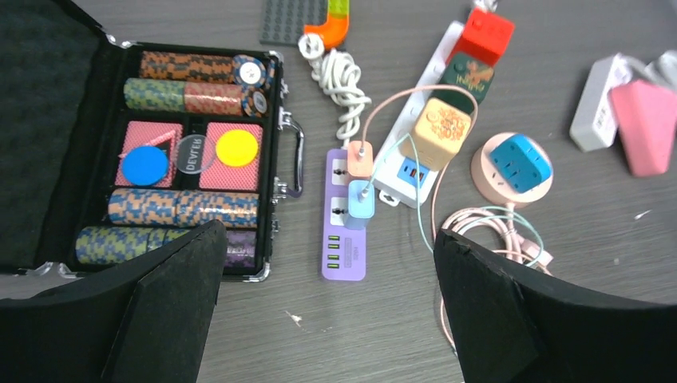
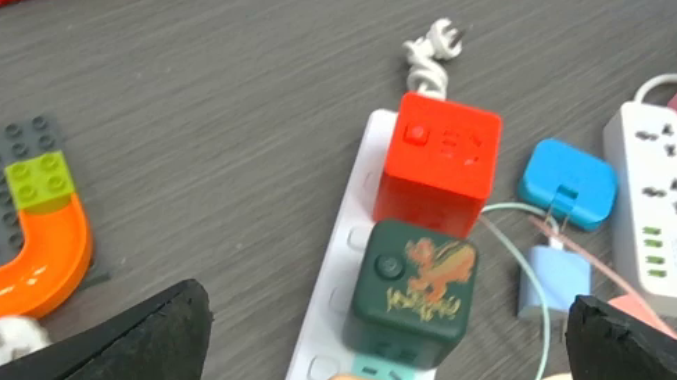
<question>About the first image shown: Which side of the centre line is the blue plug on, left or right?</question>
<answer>right</answer>
